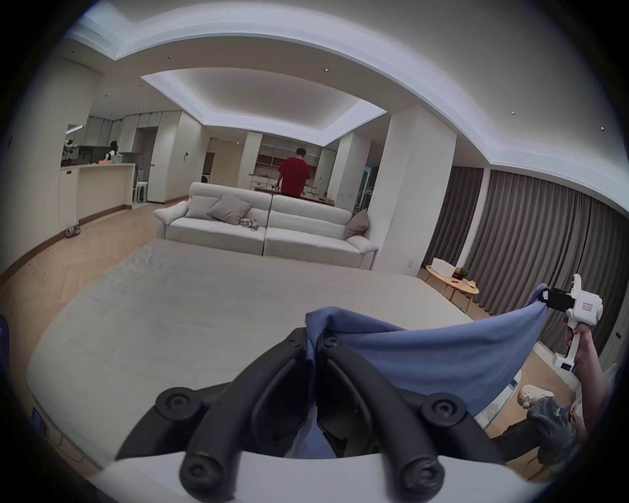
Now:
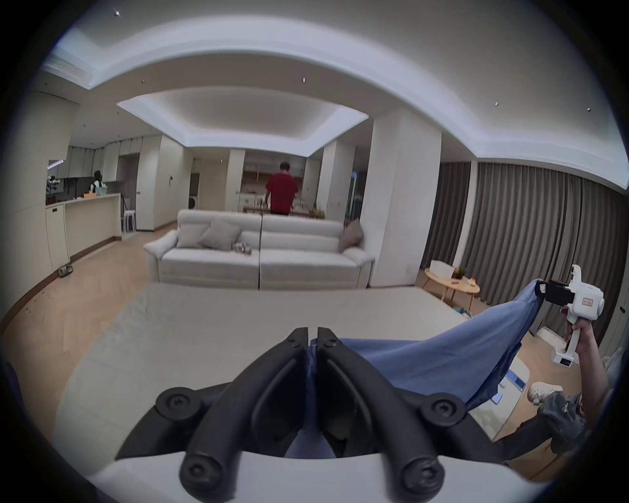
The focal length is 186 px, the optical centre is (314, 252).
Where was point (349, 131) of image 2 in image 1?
[366, 124]
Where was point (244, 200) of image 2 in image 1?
[257, 182]
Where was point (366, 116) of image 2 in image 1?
[383, 111]
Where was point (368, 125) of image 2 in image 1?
[385, 121]
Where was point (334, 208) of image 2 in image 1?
[344, 198]
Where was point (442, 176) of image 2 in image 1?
[454, 179]
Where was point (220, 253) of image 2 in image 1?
[228, 226]
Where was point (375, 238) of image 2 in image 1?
[380, 228]
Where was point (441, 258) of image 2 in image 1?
[445, 258]
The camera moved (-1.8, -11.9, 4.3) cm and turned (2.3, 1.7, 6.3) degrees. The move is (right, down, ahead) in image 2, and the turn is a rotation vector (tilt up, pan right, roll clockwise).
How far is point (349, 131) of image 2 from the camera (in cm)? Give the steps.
Match in image 1: (366, 124)
Lens distortion: too large to triangulate
Depth ≈ 279.6 cm
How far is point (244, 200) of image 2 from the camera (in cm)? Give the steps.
Match in image 1: (257, 182)
Lens distortion: small
Without the rotation = (257, 182) rotated by (-2.3, -1.7, -6.3) degrees = (245, 197)
Parallax in y = 197 - 200 = -3 px, too small to triangulate
Depth ≈ 516.5 cm
